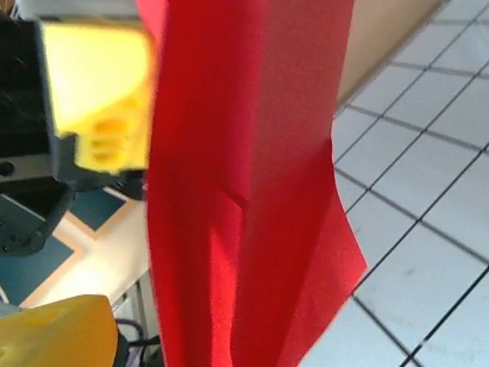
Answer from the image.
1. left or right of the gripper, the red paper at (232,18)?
Left
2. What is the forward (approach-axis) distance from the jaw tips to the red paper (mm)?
About 22 mm
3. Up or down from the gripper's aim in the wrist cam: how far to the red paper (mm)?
Up 54 mm
